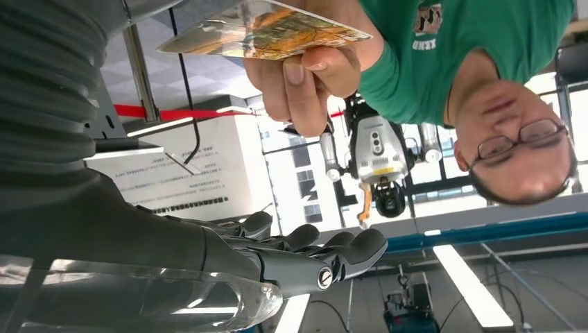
Compared with the surface at (399, 135), is the surface at (133, 146) closer to the camera?
yes
Compared with the surface at (279, 158), is the surface at (331, 152) closer to the camera?
yes
Compared with the surface at (481, 259), is the surface at (203, 104) closer to the camera?
no
What distance is the surface at (562, 247) from the camera at? In m, please. Digits only.
3.46
